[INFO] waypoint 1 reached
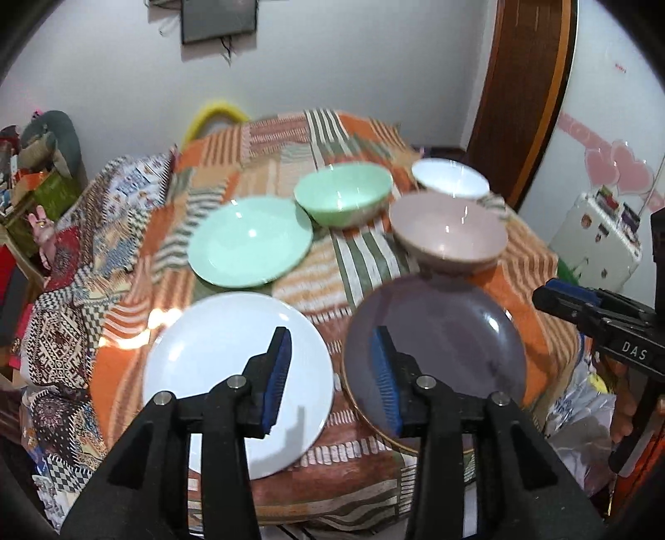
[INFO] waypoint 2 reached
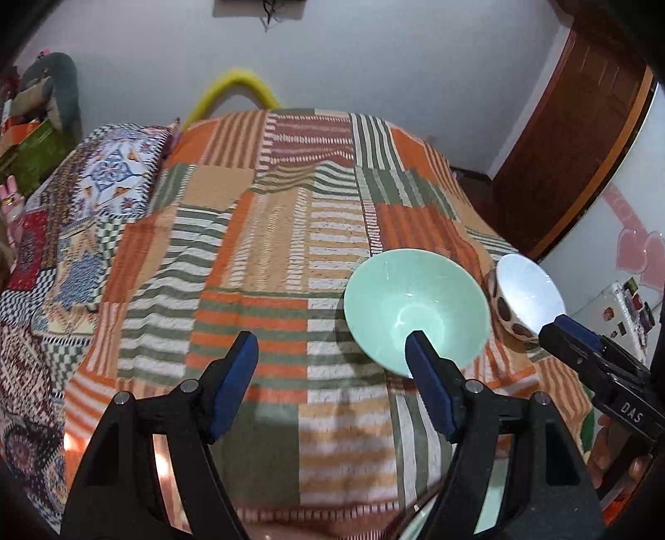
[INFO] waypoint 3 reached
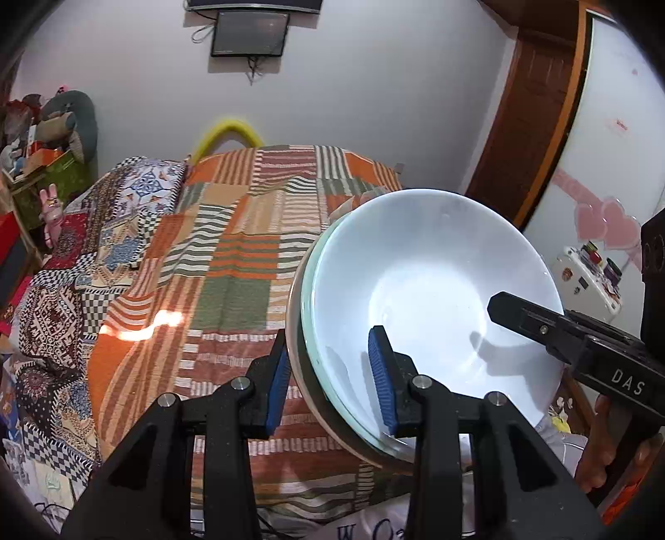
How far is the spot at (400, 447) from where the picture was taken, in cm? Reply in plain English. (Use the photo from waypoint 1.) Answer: I'd say 15.5 cm.
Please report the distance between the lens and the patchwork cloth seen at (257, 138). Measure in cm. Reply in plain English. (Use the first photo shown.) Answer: It's 65.5 cm away.
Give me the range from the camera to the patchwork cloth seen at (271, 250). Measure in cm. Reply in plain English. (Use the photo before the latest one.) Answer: 30.2 cm from the camera.
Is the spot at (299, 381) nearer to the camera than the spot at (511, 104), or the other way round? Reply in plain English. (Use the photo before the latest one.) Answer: The nearer one is the spot at (299, 381).
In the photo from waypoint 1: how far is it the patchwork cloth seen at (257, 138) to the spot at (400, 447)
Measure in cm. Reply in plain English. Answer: roughly 77.0 cm
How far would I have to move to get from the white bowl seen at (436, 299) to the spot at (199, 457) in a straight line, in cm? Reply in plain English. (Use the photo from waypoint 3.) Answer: Looks like 25.8 cm.
